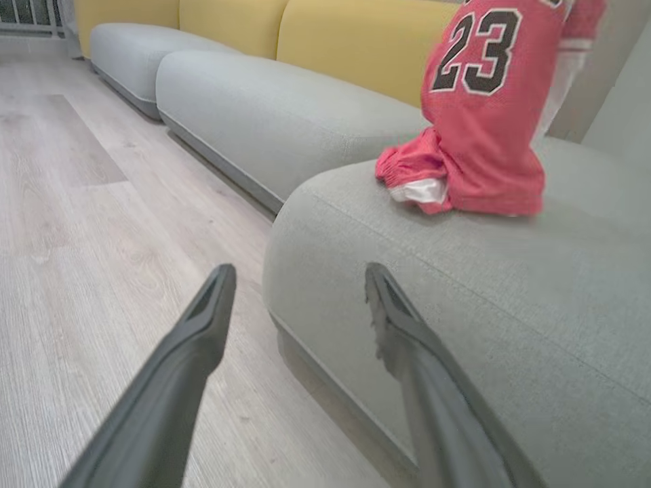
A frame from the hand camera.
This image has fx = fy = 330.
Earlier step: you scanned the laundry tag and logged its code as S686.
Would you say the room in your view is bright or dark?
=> Bright
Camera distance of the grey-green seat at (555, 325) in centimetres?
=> 32.2 centimetres.
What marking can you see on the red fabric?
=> The number 23
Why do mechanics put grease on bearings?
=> Grease reduces friction and wear between the moving parts.
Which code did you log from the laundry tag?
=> The code I logged from the laundry tag was S686.
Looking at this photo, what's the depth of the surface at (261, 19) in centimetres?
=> 166.5 centimetres.
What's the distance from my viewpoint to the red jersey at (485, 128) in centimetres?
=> 37.8 centimetres.
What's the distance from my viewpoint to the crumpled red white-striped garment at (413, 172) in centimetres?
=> 40.4 centimetres.
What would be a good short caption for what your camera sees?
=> Red number jersey on a grey sofa
